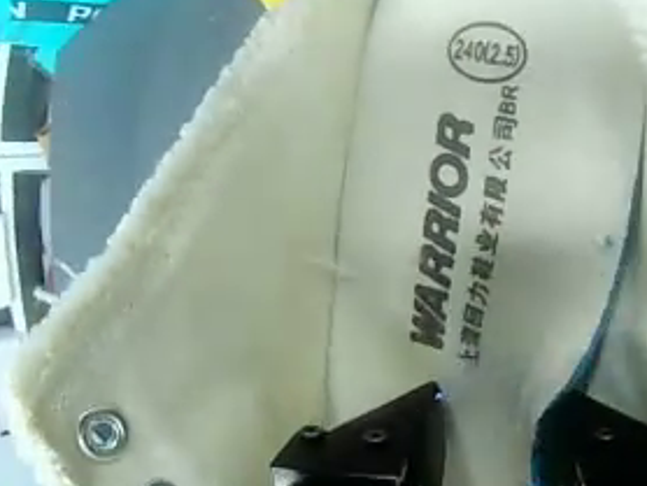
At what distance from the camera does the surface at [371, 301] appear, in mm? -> Roughly 108 mm.
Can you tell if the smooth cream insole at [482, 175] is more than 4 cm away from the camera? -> Yes
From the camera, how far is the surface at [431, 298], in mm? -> About 100 mm.
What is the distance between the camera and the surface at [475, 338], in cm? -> Roughly 9.5 cm from the viewpoint.
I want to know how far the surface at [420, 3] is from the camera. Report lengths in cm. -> Approximately 8.8 cm.
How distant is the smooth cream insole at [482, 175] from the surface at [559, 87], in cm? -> About 2.2 cm, straight-line.
